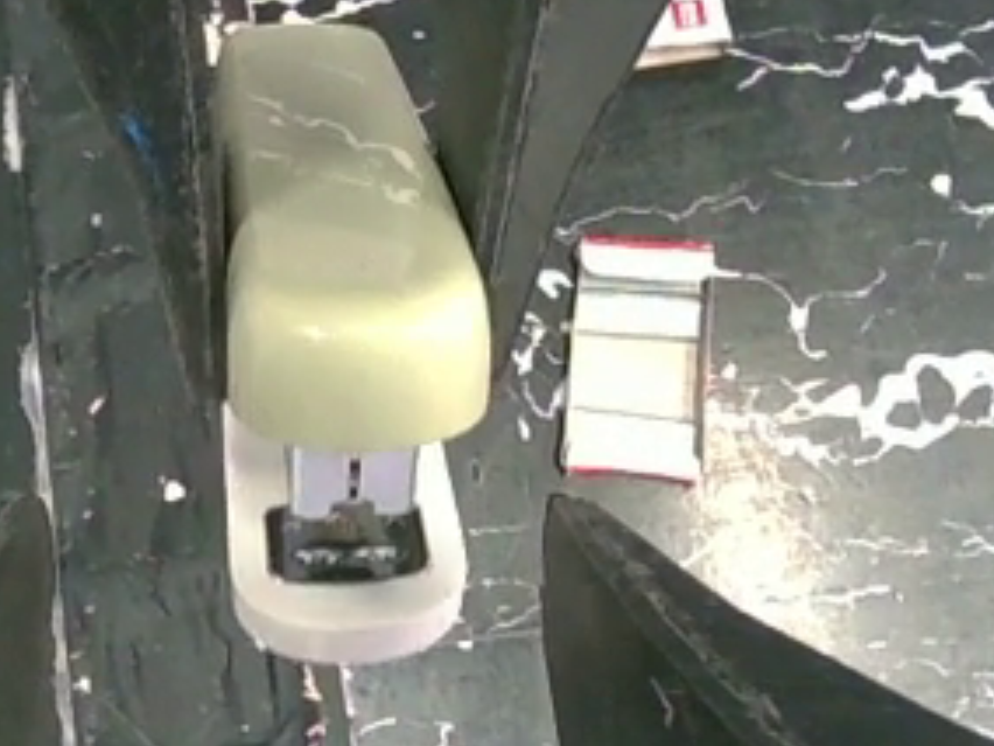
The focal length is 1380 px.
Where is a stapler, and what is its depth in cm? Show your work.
Position in the image: (355, 281)
Endpoints: (228, 347), (487, 340)
Span in pixels = √((487 - 228)² + (347 - 340)²) = 259 px
Real span ≈ 2.8 cm
Depth = focal length × real span / span in pixels = 1380 × 2.8 / 259 = 14.9 cm
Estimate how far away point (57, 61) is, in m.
0.448
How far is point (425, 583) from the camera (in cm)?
16.8
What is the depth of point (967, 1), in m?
0.409
